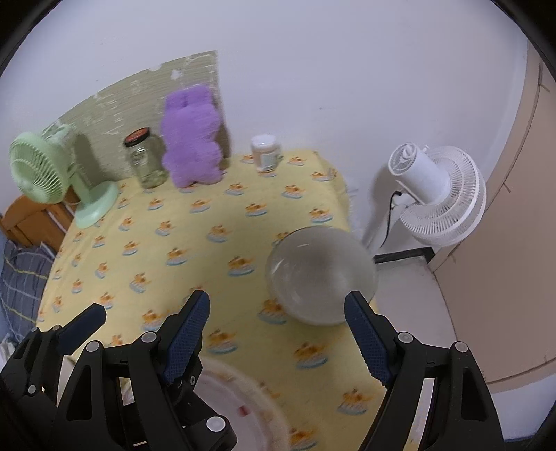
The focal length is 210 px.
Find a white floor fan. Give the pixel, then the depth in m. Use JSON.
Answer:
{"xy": [438, 194], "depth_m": 0.406}

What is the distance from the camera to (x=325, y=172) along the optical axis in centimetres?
46.1

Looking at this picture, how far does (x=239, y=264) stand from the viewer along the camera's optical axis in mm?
323

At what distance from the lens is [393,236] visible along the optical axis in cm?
95.2

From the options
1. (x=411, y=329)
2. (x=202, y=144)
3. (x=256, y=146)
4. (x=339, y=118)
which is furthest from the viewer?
(x=411, y=329)

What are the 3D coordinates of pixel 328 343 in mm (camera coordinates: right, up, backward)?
(66, -136, -247)

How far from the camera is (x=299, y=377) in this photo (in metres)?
0.22

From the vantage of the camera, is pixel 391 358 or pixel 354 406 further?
pixel 354 406

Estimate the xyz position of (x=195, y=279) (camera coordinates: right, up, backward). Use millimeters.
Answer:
(-125, -63, -309)

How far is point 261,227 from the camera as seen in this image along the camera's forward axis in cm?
36.6

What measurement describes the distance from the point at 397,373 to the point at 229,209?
0.38m

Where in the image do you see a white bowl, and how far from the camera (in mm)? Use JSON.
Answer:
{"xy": [321, 274], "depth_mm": 280}

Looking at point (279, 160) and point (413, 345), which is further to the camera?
point (279, 160)

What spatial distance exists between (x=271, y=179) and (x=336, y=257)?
24.5 centimetres

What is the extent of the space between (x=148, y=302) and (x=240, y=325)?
0.515 ft

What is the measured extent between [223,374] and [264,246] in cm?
20.5

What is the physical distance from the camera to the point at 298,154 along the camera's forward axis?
0.51 m

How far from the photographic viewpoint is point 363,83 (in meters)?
0.38

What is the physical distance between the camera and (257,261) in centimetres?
32.6
